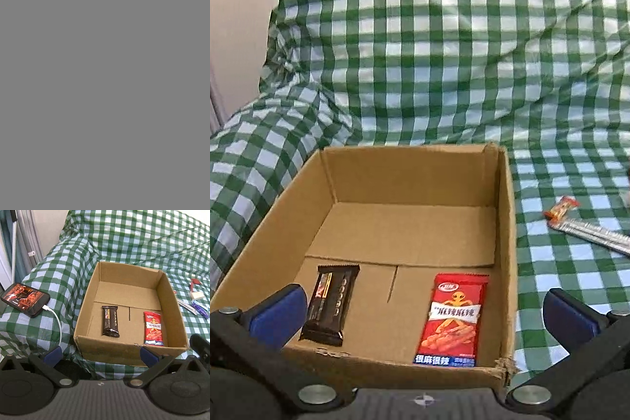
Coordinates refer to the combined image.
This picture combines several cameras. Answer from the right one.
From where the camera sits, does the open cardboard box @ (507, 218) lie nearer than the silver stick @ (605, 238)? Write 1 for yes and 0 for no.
1
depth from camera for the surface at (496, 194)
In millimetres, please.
540 millimetres
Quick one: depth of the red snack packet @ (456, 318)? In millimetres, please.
384 millimetres
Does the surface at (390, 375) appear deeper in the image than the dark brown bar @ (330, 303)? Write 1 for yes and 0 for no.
0
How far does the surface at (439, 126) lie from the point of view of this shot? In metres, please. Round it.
0.76 metres
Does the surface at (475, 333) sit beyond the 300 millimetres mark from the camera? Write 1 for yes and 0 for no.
1
